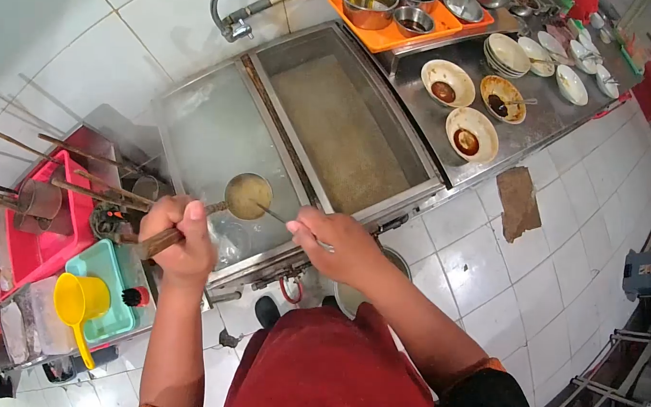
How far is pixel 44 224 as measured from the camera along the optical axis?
608mm

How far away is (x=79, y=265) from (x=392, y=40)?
3.628 feet

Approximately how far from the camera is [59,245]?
65.2cm

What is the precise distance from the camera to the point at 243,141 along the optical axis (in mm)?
745

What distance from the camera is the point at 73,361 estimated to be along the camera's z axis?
0.949 metres

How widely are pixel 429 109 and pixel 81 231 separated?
105.2 centimetres

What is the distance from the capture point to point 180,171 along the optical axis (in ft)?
2.336

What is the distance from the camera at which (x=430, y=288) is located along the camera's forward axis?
1546mm

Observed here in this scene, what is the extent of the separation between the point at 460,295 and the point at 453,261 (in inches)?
7.66

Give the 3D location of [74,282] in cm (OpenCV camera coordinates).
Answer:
(-60.7, 18.5, 51.0)

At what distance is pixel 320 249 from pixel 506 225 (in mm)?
1649

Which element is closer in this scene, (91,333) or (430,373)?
(430,373)

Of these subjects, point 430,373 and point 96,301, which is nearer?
point 430,373

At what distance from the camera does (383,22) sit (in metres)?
0.672

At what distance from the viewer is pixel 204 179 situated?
0.707m

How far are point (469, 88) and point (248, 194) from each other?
66.3 centimetres

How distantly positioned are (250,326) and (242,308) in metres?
0.106

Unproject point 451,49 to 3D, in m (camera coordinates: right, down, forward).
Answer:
(0.438, -0.514, 0.828)

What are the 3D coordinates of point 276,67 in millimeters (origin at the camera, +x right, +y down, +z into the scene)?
(-142, -439, 869)

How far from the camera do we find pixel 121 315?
0.613 meters
